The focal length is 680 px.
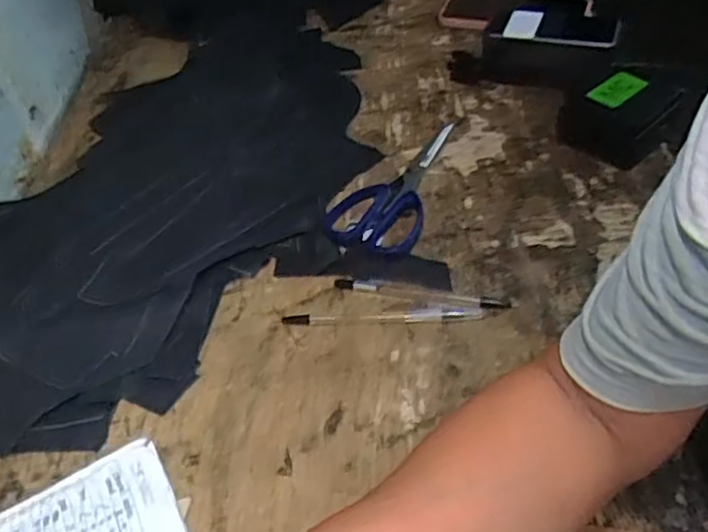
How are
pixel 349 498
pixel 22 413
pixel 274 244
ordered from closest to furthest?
pixel 349 498, pixel 22 413, pixel 274 244

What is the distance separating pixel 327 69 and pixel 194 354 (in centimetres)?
38.9

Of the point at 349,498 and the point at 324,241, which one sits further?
the point at 324,241

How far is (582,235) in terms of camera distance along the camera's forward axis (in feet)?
1.81

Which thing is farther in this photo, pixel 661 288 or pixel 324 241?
pixel 324 241

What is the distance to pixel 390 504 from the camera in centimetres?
28.7

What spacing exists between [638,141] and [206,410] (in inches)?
17.04

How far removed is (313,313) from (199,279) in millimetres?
98

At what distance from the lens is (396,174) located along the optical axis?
2.066 feet

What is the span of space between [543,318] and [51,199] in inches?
18.58

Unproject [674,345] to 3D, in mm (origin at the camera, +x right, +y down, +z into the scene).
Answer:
(140, 35, 296)

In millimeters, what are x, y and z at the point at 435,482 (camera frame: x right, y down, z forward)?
(36, 94, 296)

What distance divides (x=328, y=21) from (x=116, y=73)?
0.26 m

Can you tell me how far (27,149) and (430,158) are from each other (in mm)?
421

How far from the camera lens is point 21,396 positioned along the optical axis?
19.52 inches

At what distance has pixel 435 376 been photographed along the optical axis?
47.6 cm

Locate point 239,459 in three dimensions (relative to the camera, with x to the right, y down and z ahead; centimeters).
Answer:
(-7.6, 12.8, 45.0)

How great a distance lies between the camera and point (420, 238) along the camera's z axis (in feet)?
1.86

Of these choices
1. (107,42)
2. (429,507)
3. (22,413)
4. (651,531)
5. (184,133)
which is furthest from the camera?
(107,42)

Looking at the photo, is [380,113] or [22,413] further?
[380,113]

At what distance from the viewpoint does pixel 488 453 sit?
1.020ft

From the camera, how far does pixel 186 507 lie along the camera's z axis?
1.413 feet

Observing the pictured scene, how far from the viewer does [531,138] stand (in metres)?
0.64
